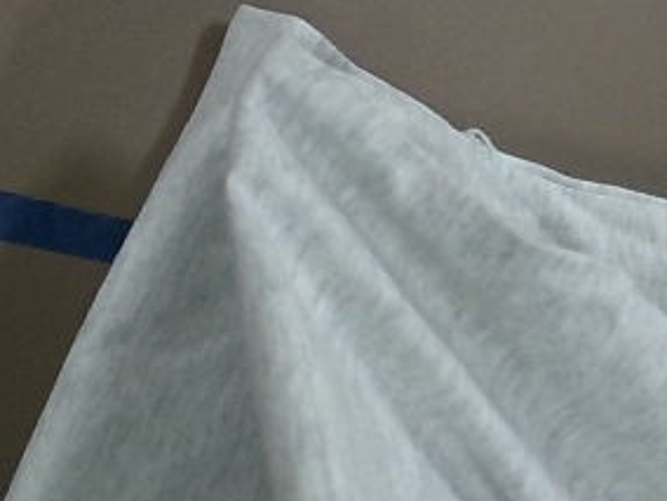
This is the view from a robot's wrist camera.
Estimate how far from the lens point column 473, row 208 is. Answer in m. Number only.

0.237

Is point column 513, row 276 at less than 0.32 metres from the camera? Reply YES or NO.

YES

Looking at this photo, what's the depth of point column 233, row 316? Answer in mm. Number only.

220

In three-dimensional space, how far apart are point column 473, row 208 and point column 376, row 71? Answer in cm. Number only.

4.5

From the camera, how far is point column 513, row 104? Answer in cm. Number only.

28.2

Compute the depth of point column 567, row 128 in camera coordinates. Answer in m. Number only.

0.291

